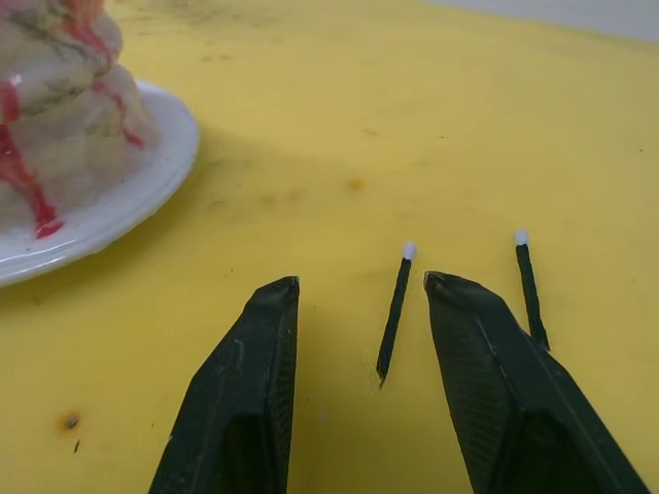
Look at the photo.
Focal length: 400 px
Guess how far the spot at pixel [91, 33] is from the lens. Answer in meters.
0.105

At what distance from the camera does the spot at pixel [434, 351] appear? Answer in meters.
0.109

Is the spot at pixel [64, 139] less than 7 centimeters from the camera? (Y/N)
N.

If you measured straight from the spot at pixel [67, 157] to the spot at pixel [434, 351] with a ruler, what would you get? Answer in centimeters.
11.4

